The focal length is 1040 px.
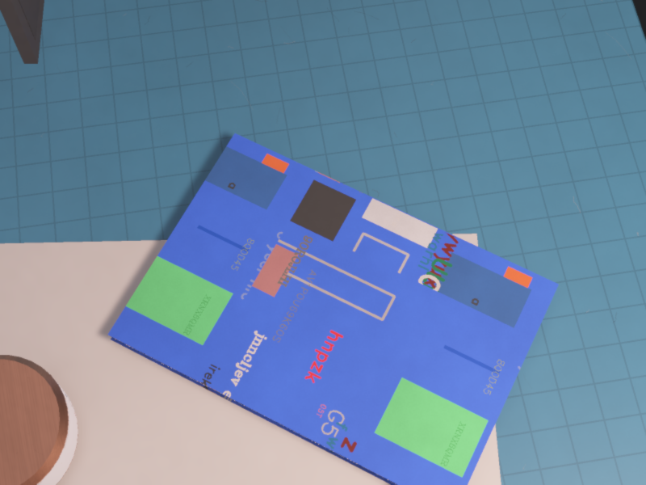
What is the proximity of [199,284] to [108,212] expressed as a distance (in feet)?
0.274

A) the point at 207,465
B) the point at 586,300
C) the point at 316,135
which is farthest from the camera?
the point at 316,135

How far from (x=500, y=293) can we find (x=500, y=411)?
7.5 centimetres

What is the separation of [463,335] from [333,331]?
7.9 cm

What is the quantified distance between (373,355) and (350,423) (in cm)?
4.4

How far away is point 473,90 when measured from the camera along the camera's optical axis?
71.3cm

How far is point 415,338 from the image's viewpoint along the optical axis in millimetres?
629

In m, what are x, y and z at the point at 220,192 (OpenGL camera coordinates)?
(-0.065, 0.032, -0.666)

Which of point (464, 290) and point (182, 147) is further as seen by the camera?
point (182, 147)

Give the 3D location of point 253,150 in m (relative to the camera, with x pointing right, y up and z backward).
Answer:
(-0.046, 0.060, -0.679)

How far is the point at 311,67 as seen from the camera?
0.719 m

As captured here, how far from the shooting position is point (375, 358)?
624mm

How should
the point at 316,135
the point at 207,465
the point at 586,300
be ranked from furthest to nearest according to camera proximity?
1. the point at 316,135
2. the point at 586,300
3. the point at 207,465

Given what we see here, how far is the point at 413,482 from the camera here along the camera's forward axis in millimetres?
595

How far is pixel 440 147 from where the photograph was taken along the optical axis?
0.695 m

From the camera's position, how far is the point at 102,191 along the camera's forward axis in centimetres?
67.9

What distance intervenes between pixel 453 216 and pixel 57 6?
31.7 cm

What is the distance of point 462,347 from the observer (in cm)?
62.7

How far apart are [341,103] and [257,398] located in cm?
21.6

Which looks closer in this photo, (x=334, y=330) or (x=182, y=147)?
(x=334, y=330)

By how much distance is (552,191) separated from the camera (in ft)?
2.242

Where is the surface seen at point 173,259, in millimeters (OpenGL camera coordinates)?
(-93, -10, -648)

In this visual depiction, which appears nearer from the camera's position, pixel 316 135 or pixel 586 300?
pixel 586 300
